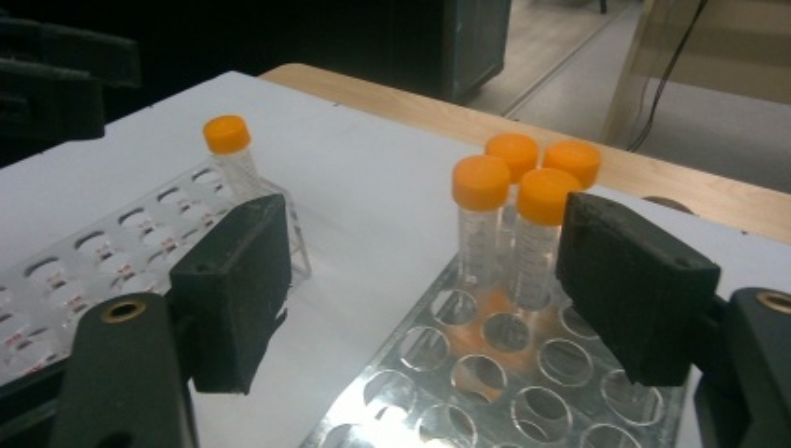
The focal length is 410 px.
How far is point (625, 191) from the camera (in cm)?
37.0
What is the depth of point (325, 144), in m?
0.413
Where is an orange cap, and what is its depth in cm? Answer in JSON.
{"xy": [482, 174], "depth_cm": 14.6}
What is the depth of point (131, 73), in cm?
21.5
